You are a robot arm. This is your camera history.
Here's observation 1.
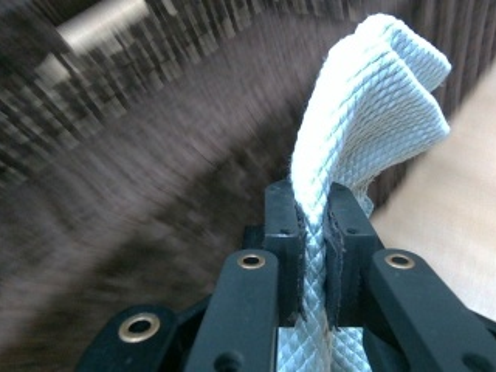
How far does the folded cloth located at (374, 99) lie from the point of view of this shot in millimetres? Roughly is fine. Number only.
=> 94
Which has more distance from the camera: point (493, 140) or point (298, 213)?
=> point (493, 140)
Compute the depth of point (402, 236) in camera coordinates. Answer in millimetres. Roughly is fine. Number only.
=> 187
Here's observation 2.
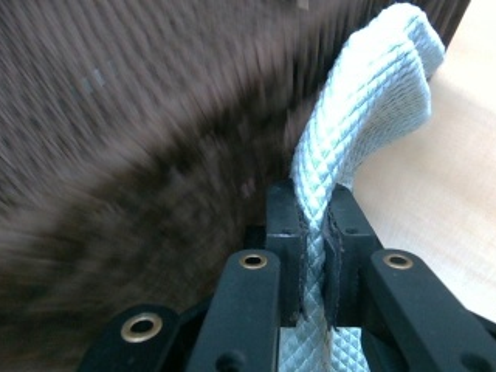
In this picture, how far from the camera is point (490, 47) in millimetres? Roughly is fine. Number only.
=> 227
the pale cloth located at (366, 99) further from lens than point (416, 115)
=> No
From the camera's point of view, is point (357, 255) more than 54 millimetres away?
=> Yes
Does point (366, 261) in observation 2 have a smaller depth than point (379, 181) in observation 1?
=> Yes
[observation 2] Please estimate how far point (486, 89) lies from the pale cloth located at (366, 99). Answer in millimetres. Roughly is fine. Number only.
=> 179
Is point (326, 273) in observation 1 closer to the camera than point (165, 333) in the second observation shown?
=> No
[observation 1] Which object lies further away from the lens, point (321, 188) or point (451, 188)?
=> point (451, 188)
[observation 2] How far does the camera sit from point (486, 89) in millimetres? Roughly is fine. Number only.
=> 209
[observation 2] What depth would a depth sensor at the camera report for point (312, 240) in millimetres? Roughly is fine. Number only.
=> 90
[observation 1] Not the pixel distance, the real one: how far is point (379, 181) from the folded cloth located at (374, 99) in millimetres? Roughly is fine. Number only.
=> 113
